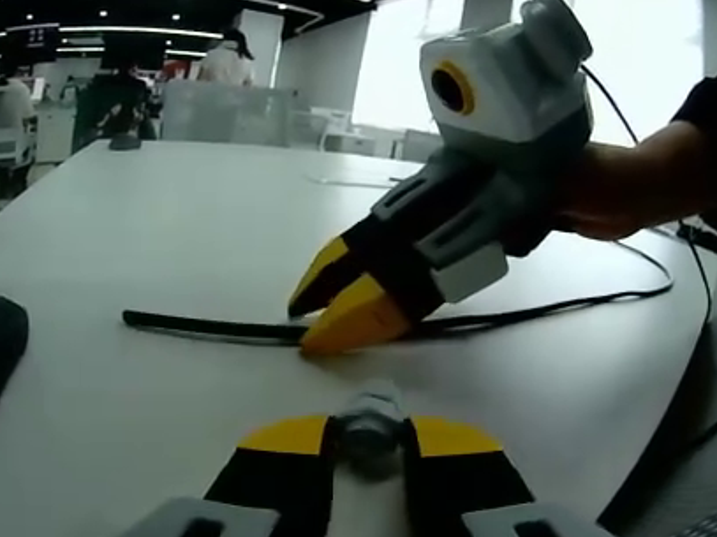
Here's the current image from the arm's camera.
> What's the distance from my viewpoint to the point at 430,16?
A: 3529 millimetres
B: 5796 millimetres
A
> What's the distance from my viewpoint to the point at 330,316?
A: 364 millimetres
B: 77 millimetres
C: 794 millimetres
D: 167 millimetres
D
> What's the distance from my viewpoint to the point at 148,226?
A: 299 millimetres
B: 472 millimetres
A
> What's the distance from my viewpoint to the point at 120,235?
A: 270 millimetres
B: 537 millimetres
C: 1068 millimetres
A
